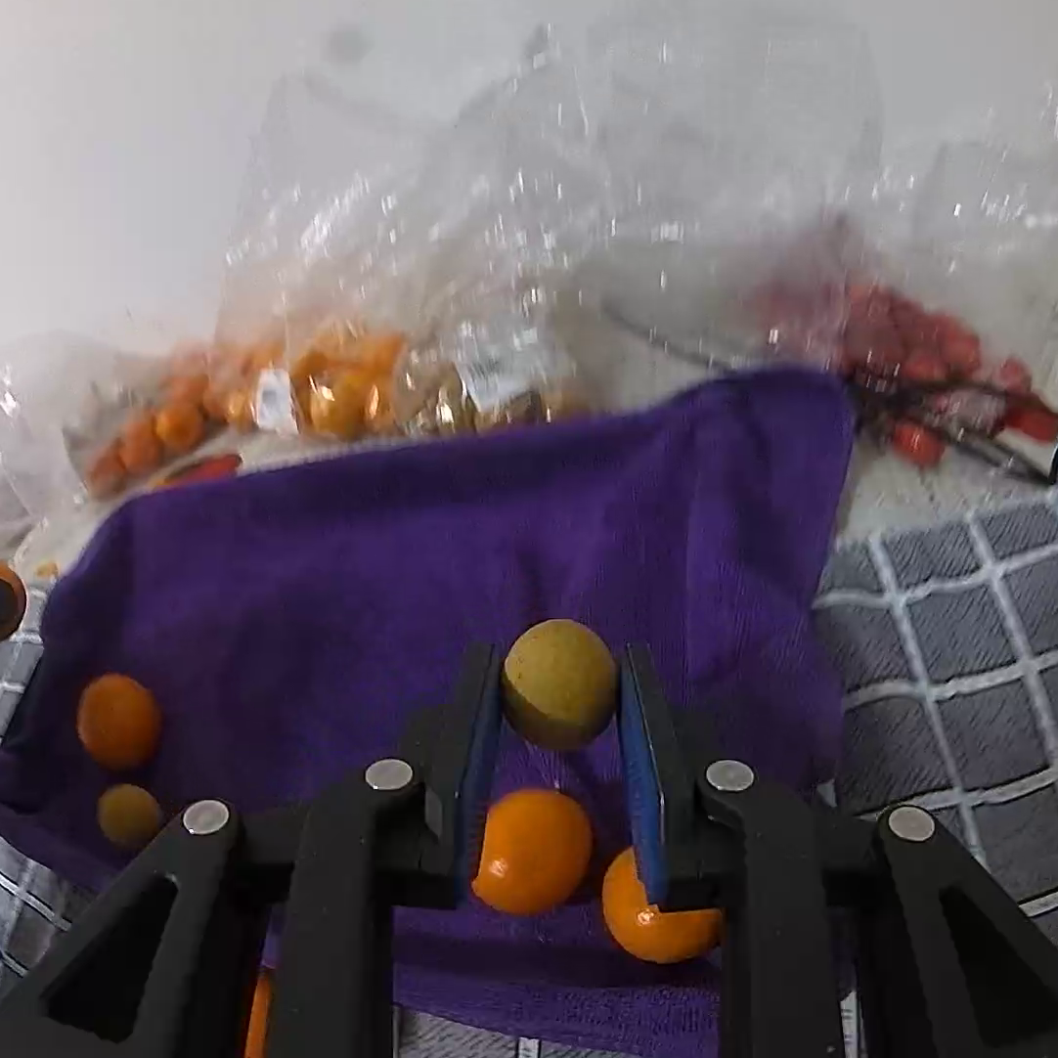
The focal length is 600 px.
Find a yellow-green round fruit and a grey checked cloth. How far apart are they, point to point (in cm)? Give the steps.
Yellow-green round fruit: at (555, 686), depth ≈ 10.5 cm
Grey checked cloth: at (990, 674), depth ≈ 15.5 cm
Offset in the image plane ≈ 14.3 cm
Depth offset = 15.5 - 10.5 = 5.0 cm
Straight-line distance = √(offset in the image plane² + depth offset²) = √(14.3² + 5.0²) = 15.1 cm
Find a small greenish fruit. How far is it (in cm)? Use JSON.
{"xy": [130, 812], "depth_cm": 16.2}
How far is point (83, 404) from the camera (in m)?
0.321
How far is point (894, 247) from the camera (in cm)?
26.2
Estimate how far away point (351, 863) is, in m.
0.058
